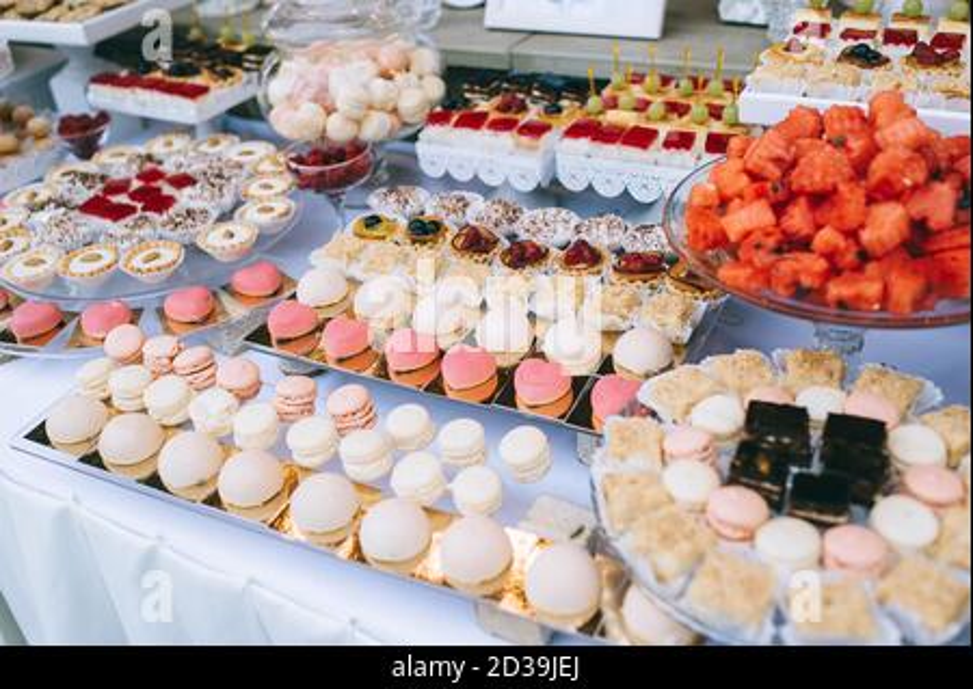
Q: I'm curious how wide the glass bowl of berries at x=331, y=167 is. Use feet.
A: The real-world width of the glass bowl of berries at x=331, y=167 is close to 0.3 feet.
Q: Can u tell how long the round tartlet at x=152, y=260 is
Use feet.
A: The overall length of the round tartlet at x=152, y=260 works out to 0.2 feet.
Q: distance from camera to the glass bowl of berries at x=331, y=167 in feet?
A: Looking through the camera, the glass bowl of berries at x=331, y=167 is about 4.4 feet away.
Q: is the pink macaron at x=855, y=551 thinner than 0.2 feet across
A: Yes
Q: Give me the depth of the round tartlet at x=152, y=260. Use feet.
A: Looking through the camera, the round tartlet at x=152, y=260 is about 4.2 feet away.
